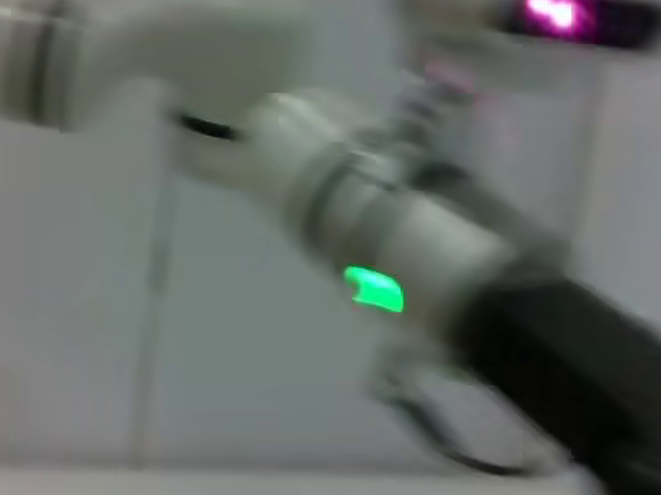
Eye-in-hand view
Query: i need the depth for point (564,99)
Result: 76.5 cm
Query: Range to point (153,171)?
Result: 68.8 cm
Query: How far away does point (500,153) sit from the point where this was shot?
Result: 75.7 cm
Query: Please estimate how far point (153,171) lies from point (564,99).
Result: 33.7 cm
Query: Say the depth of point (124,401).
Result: 70.3 cm
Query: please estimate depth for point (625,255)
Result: 72.1 cm
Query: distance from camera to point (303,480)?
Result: 70.9 cm
